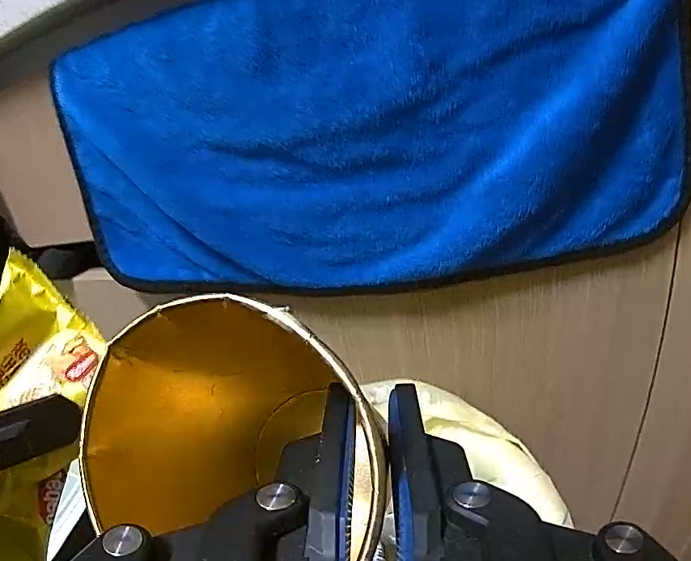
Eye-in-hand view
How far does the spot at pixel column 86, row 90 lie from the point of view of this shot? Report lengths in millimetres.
255
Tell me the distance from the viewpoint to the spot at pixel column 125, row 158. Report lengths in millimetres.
269
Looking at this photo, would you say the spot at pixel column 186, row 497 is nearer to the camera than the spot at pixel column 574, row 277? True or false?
True.
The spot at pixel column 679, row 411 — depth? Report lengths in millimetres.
284
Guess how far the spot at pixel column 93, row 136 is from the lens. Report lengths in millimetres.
266
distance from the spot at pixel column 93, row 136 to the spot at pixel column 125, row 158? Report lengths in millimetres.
27
